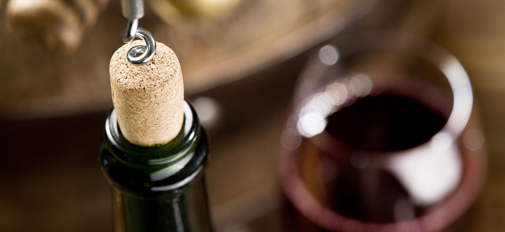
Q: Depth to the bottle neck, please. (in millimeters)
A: 215
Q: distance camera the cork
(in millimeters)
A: 200
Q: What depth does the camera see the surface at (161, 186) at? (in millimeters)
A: 219
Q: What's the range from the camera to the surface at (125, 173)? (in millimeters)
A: 219
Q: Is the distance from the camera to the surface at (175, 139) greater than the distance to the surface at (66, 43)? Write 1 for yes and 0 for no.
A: 0
